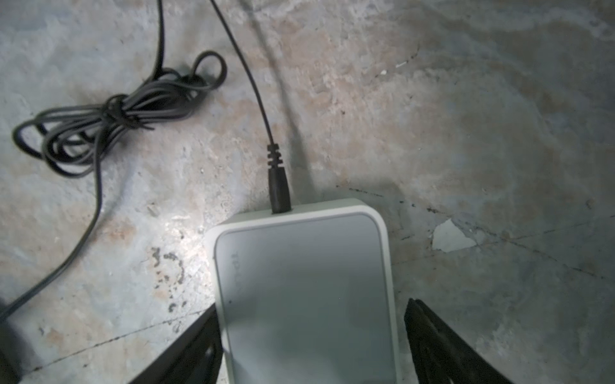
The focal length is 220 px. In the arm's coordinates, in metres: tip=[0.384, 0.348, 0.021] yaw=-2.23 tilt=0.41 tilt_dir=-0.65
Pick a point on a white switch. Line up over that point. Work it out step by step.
White switch: pixel (292, 259)
Going straight down, the gripper lands at: (314, 312)
Error right in the image: about -0.008 m
Error up in the image: about 0.027 m
Image right, in the arm's axes = (cos(yaw), sin(yaw)) = (cos(-2.23), sin(-2.23)) = (-0.612, -0.790)
Image up, in the arm's axes = (-sin(yaw), cos(yaw)) = (0.790, -0.612)
Move = error right * image right + error up * image up = -0.008 * (-0.612, -0.790) + 0.027 * (0.790, -0.612) = (0.026, -0.010) m
Goal = tip + move = (0.384, 0.348) + (0.026, -0.010) = (0.410, 0.338) m
Length of the move = sqrt(0.026^2 + (-0.010)^2) = 0.028 m
Lined up to begin with (within 0.02 m)? 0.028 >= 0.02, so no
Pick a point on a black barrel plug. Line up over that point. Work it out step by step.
Black barrel plug: pixel (279, 189)
Going straight down, the gripper lands at: (314, 312)
Error right in the image: about -0.014 m
Error up in the image: about 0.051 m
Image right, in the arm's axes = (cos(yaw), sin(yaw)) = (cos(-2.23), sin(-2.23)) = (-0.612, -0.790)
Image up, in the arm's axes = (-sin(yaw), cos(yaw)) = (0.790, -0.612)
Move = error right * image right + error up * image up = -0.014 * (-0.612, -0.790) + 0.051 * (0.790, -0.612) = (0.049, -0.020) m
Goal = tip + move = (0.384, 0.348) + (0.049, -0.020) = (0.433, 0.328) m
Length of the move = sqrt(0.049^2 + (-0.020)^2) = 0.053 m
Lined up to begin with (within 0.02 m)? 0.053 >= 0.02, so no
